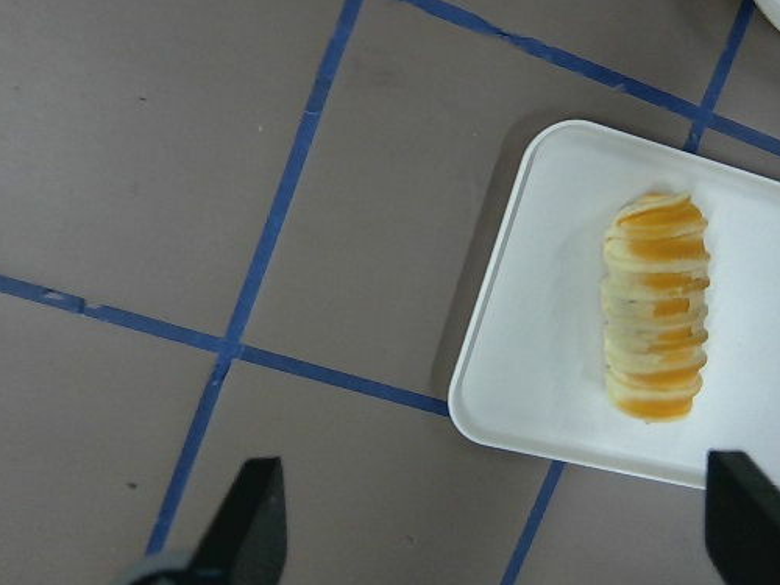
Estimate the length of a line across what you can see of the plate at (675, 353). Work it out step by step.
True span ≈ 22.1 cm
Endpoints: (637, 475), (735, 168)
Span in the image = √((735 − 637)² + (475 − 168)²) = 322 px
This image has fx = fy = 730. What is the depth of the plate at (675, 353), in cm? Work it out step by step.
Depth = focal length × true span ÷ span in the image = 730 × 22.1 ÷ 322 = 50.1 cm
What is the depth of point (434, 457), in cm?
48.2
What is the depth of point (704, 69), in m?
0.467
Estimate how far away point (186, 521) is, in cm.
46.1
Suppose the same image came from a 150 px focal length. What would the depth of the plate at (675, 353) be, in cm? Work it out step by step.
Depth = focal length × true span ÷ span in the image = 150 × 22.1 ÷ 322 = 10.3 cm
